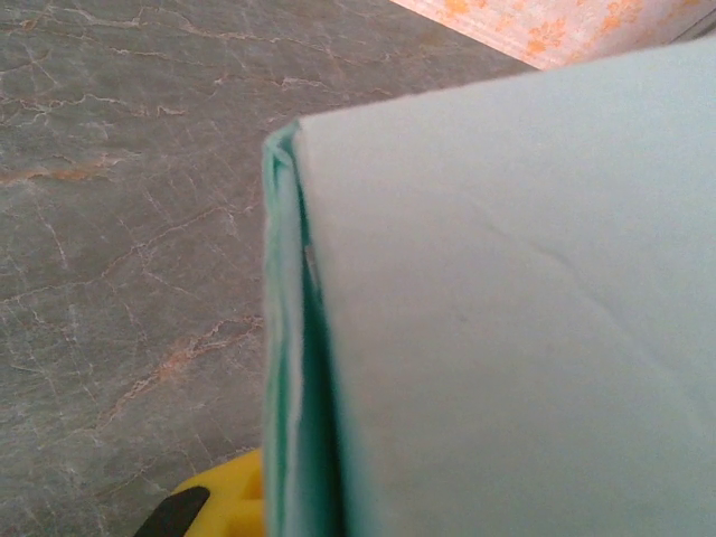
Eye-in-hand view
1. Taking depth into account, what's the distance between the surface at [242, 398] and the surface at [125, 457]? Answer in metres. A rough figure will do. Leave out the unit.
0.05
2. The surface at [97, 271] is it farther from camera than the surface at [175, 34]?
nope
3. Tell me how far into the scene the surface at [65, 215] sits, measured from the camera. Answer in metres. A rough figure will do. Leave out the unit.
0.19
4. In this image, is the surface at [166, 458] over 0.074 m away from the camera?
yep
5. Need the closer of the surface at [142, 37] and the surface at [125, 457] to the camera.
surface at [125, 457]
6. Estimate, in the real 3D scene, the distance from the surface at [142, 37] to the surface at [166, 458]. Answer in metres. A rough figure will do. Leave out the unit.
0.23
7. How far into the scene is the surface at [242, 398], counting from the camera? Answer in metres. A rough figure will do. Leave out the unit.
0.20
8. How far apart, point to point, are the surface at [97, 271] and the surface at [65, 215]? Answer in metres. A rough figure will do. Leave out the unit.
0.03
